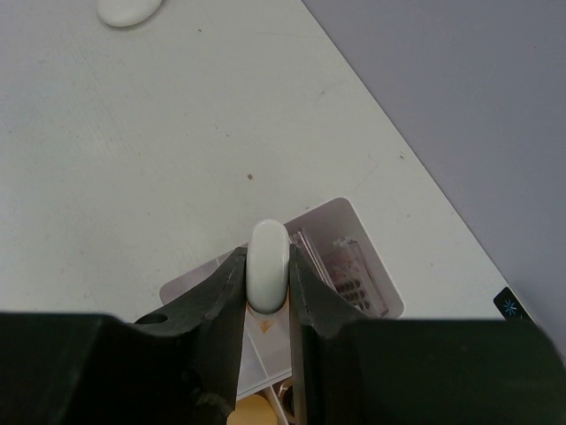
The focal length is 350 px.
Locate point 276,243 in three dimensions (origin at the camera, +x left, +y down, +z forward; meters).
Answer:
(0.003, 0.009, 0.129)

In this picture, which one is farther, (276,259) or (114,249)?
(114,249)

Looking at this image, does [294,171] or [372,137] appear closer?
[294,171]

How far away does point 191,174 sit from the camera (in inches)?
14.54

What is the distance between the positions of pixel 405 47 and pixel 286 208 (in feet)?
0.775

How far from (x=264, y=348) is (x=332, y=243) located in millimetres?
93

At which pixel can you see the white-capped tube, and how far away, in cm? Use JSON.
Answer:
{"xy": [268, 253], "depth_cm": 12.7}

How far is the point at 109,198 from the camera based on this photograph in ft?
1.110

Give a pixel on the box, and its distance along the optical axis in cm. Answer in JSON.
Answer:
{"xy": [343, 214], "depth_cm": 25.6}

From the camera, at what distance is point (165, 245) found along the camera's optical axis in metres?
0.338

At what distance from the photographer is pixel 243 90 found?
423 millimetres

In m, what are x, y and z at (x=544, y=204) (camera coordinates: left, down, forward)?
(-0.271, -0.013, 0.355)

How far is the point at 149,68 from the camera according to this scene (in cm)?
39.8

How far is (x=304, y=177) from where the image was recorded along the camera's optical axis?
40.5 cm

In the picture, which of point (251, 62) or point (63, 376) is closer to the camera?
point (63, 376)

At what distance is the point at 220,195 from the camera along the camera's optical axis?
370 mm

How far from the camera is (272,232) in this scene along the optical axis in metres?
0.131

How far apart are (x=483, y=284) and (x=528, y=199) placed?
0.385ft

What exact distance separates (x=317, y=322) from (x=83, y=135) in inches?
14.43
